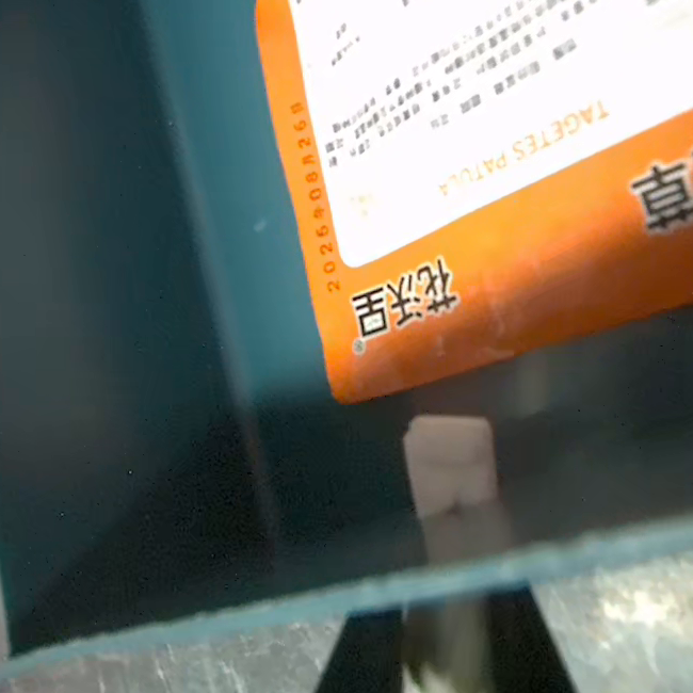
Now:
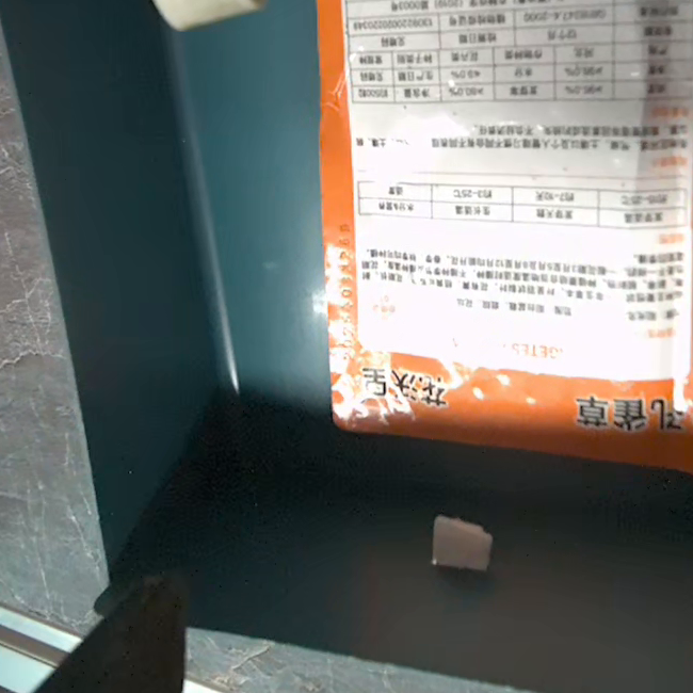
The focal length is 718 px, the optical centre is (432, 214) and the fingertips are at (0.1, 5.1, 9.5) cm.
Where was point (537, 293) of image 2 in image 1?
[524, 47]
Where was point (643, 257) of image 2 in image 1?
out of view
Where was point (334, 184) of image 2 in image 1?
[279, 69]
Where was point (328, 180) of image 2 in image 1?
[272, 67]
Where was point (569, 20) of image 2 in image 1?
out of view
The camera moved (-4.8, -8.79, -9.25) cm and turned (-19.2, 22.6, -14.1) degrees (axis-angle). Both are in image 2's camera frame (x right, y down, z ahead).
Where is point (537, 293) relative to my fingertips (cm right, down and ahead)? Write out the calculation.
Match in image 1: (524, 47)
Lens distortion: small
Without the rotation = (524, 47) rotated by (19.2, -22.6, 14.1) degrees = (307, -250)
Disparity in y = -250 - 293 = -543 px
Pixels from centre = -250 - 214 = -464 px
Depth = (focal length · move down - pixels from centre · move ahead) / disparity = (718 · (-8.79) - (-464) · (-9.25)) / (-543) = (-6311.22 - 4292) / (-543) = -10603.22 / (-543) = 19.5 cm
Right of the camera ≈ 2.8 cm
Down from the camera ≈ 2.0 cm
Offset = (right, down, depth) - fingertips = (2.8, 2.0, 19.5) - (0.1, 5.1, 9.5) = (2.7, -3.1, 10.0) cm
Between the fingers? no
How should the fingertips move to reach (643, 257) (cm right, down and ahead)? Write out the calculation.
Match in image 1: out of view, so can't triangulate
Depth by eye ≈ 18.9 cm
Right of the camera = (x - centre x) · depth / focal length = (643 - 432) · 18.9 / 718 = 5.6 cm
Down from the camera = (y - centre y) · depth / focal length = (257 - 214) · 18.9 / 718 = 1.1 cm
Offset = (right, down, depth) - fingertips = (5.6, 1.1, 18.9) - (0.1, 5.1, 9.5) = (5.5, -4.0, 9.4) cm
Between the fingers? no
